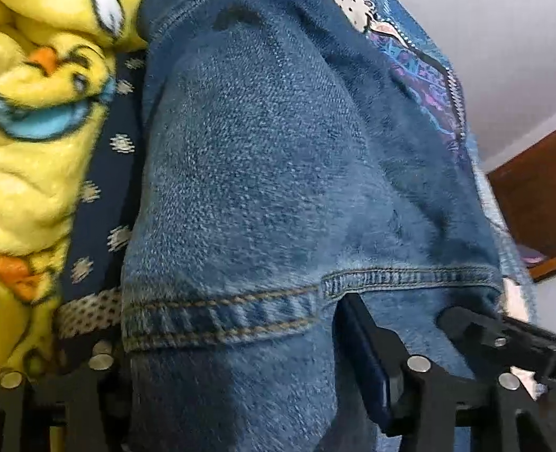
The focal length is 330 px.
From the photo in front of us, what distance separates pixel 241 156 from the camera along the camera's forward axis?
0.296 feet

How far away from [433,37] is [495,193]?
1.249 meters

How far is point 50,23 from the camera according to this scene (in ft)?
0.342

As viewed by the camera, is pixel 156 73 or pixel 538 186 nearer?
pixel 156 73

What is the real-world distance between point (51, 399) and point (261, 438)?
0.172 ft

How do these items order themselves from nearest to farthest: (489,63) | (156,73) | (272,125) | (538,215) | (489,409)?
(489,409)
(272,125)
(156,73)
(489,63)
(538,215)

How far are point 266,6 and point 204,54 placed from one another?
36 mm

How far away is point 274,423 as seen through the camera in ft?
0.214

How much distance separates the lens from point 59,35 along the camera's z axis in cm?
11.0

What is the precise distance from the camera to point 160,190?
0.291ft

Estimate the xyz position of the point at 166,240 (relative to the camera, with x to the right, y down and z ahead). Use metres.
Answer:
(-0.028, 0.004, 0.078)

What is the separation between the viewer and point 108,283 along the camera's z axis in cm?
11.4

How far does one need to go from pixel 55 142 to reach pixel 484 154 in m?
2.515

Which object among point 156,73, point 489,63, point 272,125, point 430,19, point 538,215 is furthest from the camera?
point 538,215

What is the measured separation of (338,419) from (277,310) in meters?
0.040

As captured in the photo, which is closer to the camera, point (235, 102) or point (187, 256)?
point (187, 256)

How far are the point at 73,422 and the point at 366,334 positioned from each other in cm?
7.8

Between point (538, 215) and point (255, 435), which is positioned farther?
point (538, 215)

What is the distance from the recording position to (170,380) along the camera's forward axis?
0.207 feet

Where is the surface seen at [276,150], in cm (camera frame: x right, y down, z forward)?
(0.0, -2.2, 9.3)

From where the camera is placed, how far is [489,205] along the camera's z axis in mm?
556

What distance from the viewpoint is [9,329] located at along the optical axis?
0.304 ft

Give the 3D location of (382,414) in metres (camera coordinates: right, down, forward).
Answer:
(0.026, 0.047, 0.068)
